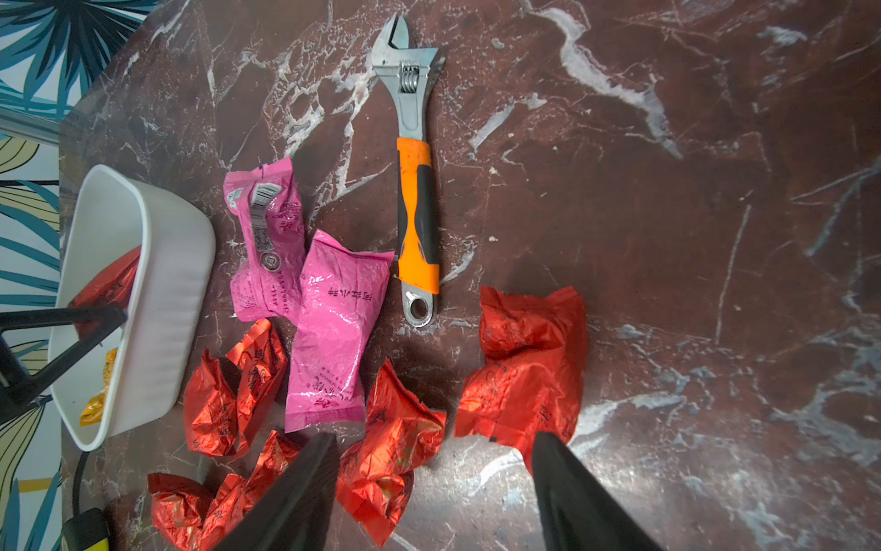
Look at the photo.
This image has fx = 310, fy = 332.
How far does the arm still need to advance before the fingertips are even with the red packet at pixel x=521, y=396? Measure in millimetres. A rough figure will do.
48 millimeters.
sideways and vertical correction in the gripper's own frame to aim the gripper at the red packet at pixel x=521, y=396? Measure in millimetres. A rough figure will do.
Right: 43 millimeters, then down: 31 millimeters.
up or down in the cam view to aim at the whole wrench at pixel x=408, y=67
Up.
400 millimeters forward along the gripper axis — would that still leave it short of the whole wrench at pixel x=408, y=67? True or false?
False.
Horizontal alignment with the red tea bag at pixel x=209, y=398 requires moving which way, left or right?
Left.
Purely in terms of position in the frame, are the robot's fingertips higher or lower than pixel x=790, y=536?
Higher.
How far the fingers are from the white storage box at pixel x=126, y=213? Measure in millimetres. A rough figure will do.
448 millimeters.
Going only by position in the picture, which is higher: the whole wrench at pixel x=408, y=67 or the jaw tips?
The whole wrench at pixel x=408, y=67.
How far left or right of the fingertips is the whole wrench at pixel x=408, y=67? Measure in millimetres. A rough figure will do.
Left: 19 millimeters.
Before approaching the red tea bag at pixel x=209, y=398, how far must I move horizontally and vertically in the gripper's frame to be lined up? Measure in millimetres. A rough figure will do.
Left: 197 millimeters, then down: 126 millimeters.
